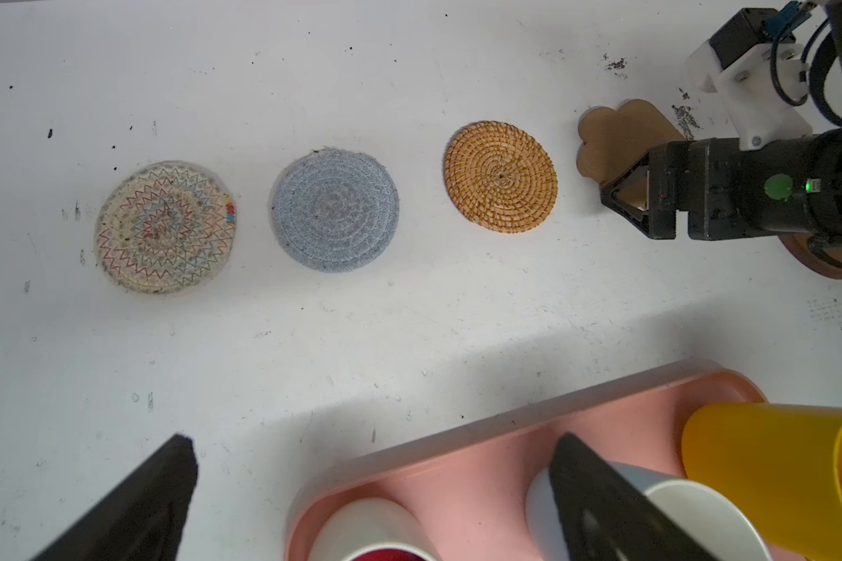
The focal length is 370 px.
Could a parallel gripper set to 80 millimeters close around the tan rattan round at (500,177)?
(A) No (B) Yes
A

Which lies at the greater depth: the grey-blue woven round at (334,209) or the brown flower-shaped cork coaster?
(A) the brown flower-shaped cork coaster (B) the grey-blue woven round
A

Estimate the grey-blue woven round at (334,209)'s real width, not how big it looks in the image.
(A) 109 millimeters (B) 36 millimeters (C) 62 millimeters
A

